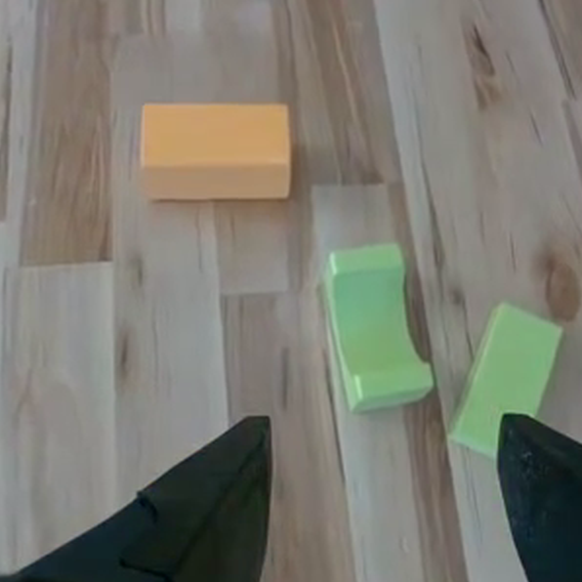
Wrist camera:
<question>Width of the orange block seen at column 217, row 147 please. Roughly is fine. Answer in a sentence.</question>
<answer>To fit around the orange block seen at column 217, row 147, the fingers should spread 38mm.</answer>
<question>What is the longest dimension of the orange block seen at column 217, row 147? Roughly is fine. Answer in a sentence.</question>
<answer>Measured end to end, the orange block seen at column 217, row 147 is approximately 60mm.</answer>
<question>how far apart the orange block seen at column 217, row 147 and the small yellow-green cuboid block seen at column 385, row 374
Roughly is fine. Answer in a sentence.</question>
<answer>The direct distance between the orange block seen at column 217, row 147 and the small yellow-green cuboid block seen at column 385, row 374 works out to 115mm.</answer>
